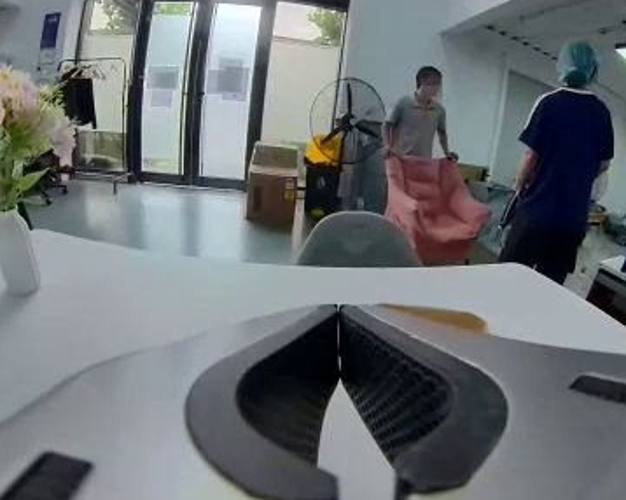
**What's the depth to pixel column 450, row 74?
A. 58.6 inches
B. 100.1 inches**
B.

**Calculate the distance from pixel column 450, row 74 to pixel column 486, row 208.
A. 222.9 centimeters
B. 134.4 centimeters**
A.

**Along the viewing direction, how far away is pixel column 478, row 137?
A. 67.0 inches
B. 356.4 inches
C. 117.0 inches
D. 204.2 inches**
C.

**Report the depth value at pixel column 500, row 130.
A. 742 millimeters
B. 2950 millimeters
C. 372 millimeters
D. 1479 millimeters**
B.

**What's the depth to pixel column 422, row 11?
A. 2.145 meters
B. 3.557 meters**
A.

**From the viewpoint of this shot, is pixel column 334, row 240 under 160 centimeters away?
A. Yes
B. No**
A.

